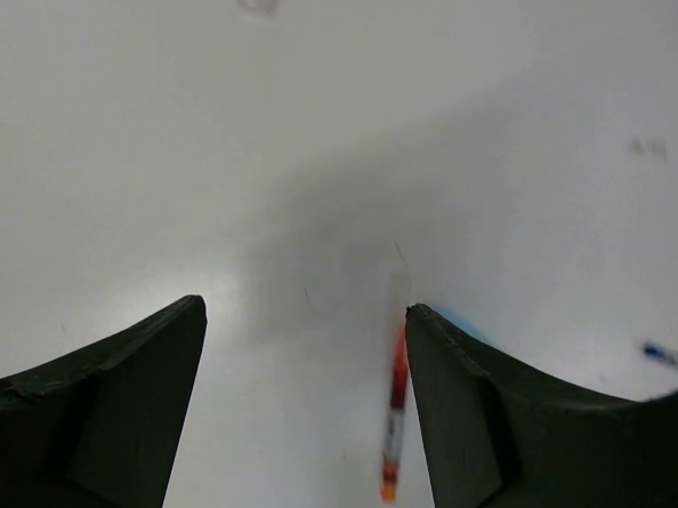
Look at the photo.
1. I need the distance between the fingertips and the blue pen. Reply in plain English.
Distance from the fingertips to the blue pen: 26.5 centimetres.
